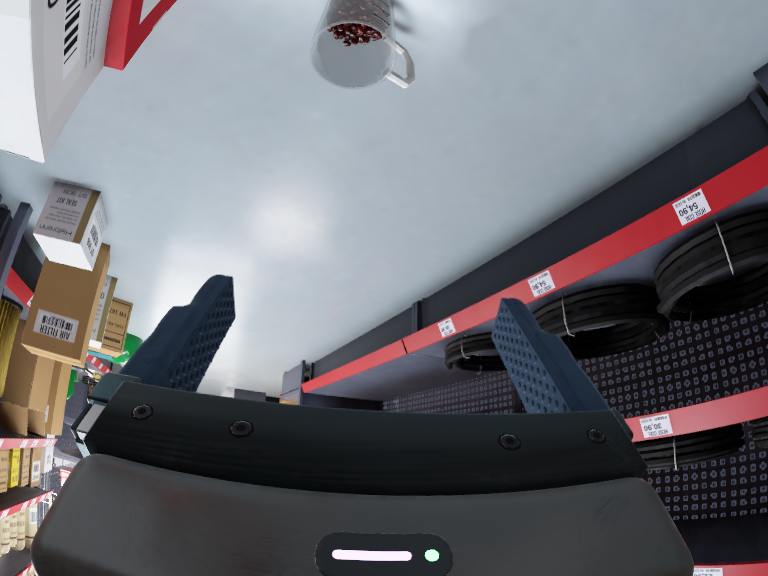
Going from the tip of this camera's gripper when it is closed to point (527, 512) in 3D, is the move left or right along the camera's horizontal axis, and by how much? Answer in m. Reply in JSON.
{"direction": "right", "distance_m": 0.030}

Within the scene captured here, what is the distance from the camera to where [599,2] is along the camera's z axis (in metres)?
0.332

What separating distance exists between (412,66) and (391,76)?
0.167ft

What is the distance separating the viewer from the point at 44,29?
0.113m

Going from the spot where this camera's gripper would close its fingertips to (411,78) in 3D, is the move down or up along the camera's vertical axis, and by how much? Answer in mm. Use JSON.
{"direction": "up", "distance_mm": 231}

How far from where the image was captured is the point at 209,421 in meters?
0.067

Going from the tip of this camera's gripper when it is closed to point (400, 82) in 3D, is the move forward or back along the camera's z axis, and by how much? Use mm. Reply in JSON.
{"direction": "forward", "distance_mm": 210}

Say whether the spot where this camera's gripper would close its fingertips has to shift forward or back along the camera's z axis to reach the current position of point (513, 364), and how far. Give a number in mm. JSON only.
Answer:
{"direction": "back", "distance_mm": 21}

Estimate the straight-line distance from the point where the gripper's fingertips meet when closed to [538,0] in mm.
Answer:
423

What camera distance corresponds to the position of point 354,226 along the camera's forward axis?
0.823m

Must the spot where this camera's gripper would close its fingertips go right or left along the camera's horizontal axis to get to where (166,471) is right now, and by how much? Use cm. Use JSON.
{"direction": "left", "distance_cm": 2.9}

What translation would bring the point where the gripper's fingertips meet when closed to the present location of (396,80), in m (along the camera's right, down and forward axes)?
(0.020, -0.220, 0.207)

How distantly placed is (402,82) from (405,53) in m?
0.061

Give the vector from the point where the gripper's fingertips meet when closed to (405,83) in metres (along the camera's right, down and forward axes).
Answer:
(0.029, -0.220, 0.213)

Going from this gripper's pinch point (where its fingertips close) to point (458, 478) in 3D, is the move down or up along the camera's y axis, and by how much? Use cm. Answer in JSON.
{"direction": "down", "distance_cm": 2.4}

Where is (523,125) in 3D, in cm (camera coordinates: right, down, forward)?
(20.8, -24.3, 53.9)

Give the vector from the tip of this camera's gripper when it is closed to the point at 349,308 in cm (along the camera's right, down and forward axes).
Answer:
(-10.3, 5.7, 111.1)

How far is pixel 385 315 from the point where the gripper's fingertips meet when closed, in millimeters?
1166

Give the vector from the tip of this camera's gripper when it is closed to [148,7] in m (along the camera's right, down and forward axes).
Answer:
(-0.175, -0.225, 0.054)
